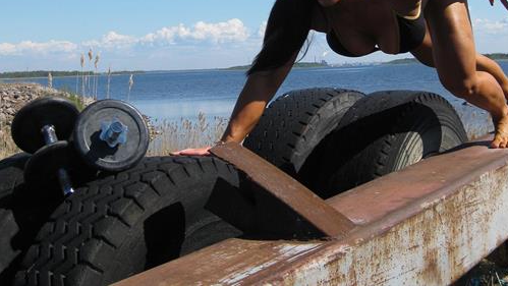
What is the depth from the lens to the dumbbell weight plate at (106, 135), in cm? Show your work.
Edge pixels: (72, 135), (149, 135)
Real size across the view ≈ 24.2 cm
Apparent size = 149 − 72 = 77 px
Focal length ≈ 690 px
Depth = focal length × real size ÷ apparent size = 690 × 24.2 ÷ 77 = 216.9 cm
